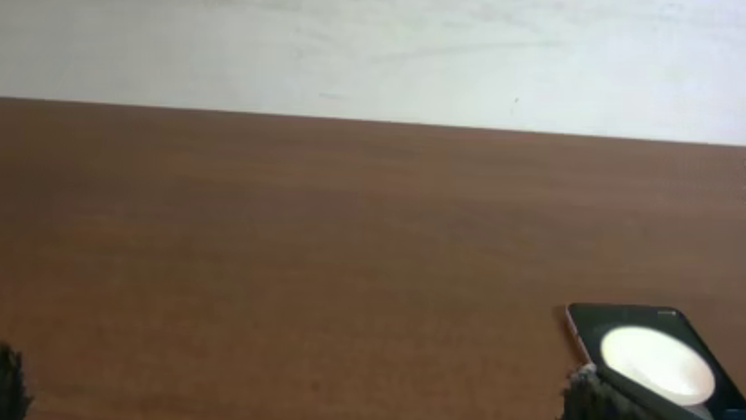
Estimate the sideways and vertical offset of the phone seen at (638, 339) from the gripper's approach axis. 19.4 cm right / 15.7 cm down
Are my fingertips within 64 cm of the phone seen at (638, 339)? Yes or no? yes
